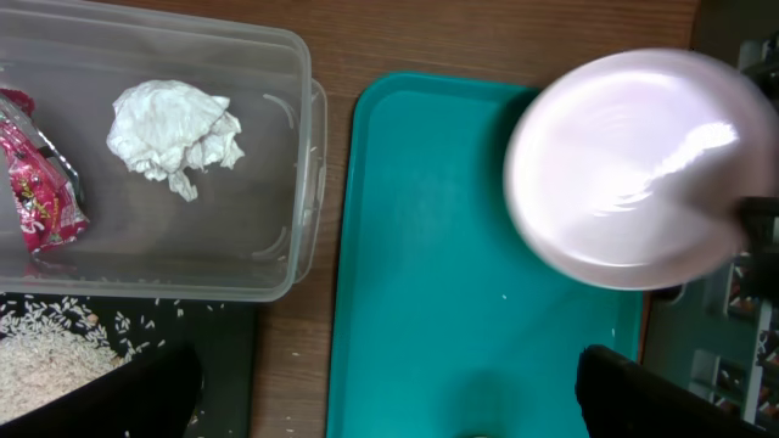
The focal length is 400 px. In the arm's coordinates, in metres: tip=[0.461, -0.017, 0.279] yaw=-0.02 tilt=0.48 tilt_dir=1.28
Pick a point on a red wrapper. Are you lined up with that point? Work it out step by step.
Red wrapper: at (52, 219)
Spot straight below the gripper: (348, 256)
Offset right in the picture ≈ -0.233 m
Offset up in the picture ≈ 0.032 m
Picture right, in the arm's axes = (cos(yaw), sin(yaw)) = (cos(-0.02), sin(-0.02)) = (1.000, -0.020)
Picture up, in the arm's axes = (-sin(yaw), cos(yaw)) = (0.020, 1.000)
Move = offset right × picture right + offset up × picture up = -0.233 × (1.000, -0.020) + 0.032 × (0.020, 1.000) = (-0.232, 0.037) m
Goal = tip + move = (0.461, -0.017) + (-0.232, 0.037) = (0.229, 0.020) m
Length of the move = √((-0.232)² + 0.037²) = 0.235 m
Lined up (within 0.02 m)? 0.235 ≥ 0.02, so no
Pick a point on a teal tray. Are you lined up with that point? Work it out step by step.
Teal tray: at (466, 326)
Spot straight below the gripper: (348, 256)
Offset right in the picture ≈ 0.115 m
Offset up in the picture ≈ -0.070 m
Picture right, in the arm's axes = (cos(yaw), sin(yaw)) = (cos(-0.02), sin(-0.02)) = (1.000, -0.020)
Picture up, in the arm's axes = (-sin(yaw), cos(yaw)) = (0.020, 1.000)
Move = offset right × picture right + offset up × picture up = 0.115 × (1.000, -0.020) + (-0.070) × (0.020, 1.000) = (0.114, -0.072) m
Goal = tip + move = (0.461, -0.017) + (0.114, -0.072) = (0.575, -0.089) m
Length of the move = √(0.114² + (-0.072)²) = 0.135 m
Lined up (within 0.02 m)? 0.135 ≥ 0.02, so no
